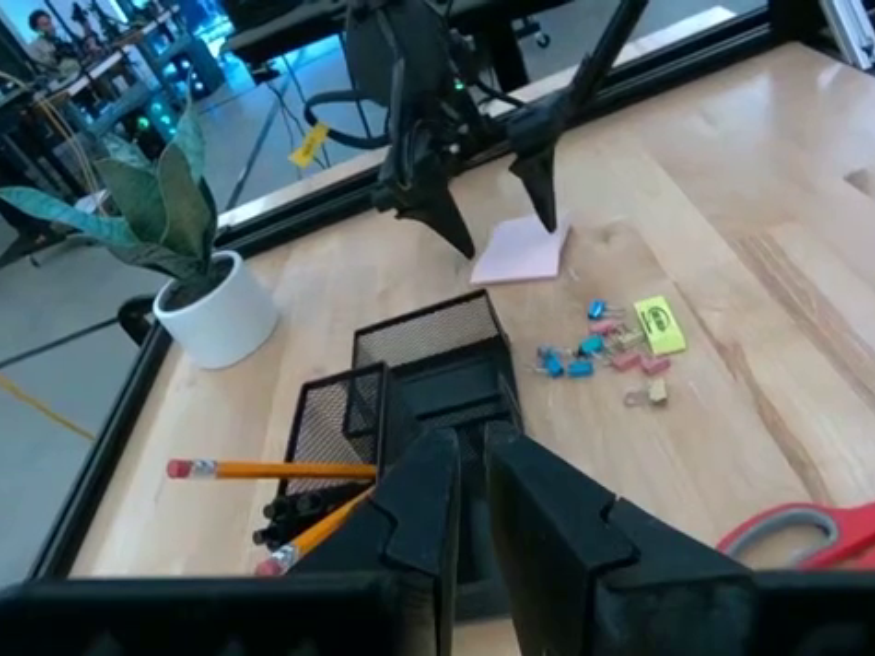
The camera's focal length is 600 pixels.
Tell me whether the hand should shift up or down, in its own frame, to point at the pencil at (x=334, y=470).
Down.
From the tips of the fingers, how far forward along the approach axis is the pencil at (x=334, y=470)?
Roughly 148 millimetres.
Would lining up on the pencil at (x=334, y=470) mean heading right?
no
